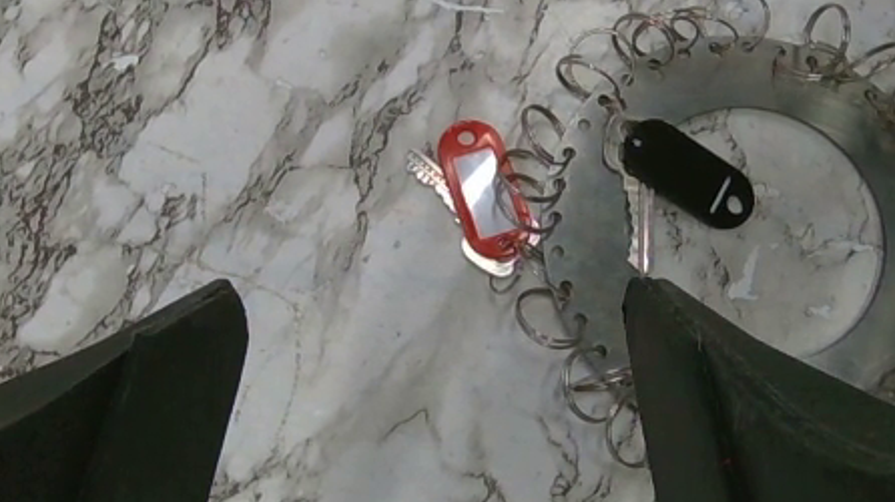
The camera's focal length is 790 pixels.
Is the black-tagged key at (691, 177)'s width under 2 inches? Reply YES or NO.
YES
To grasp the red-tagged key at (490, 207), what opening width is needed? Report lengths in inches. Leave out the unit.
0.8
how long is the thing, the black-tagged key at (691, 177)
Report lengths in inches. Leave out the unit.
1.9
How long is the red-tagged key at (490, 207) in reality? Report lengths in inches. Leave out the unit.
1.9
